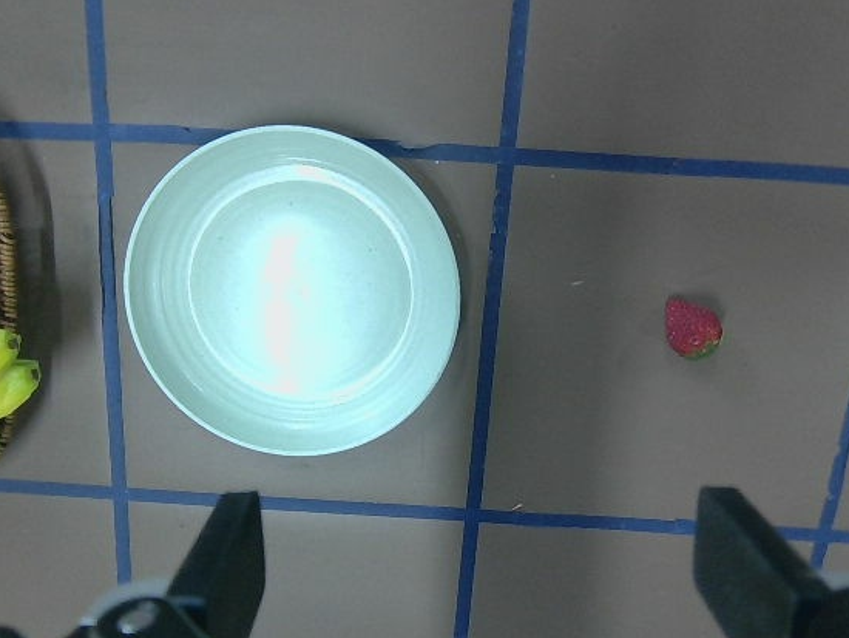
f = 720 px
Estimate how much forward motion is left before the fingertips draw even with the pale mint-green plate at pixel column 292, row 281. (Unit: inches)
11.1
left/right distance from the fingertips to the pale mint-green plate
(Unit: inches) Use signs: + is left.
3.9
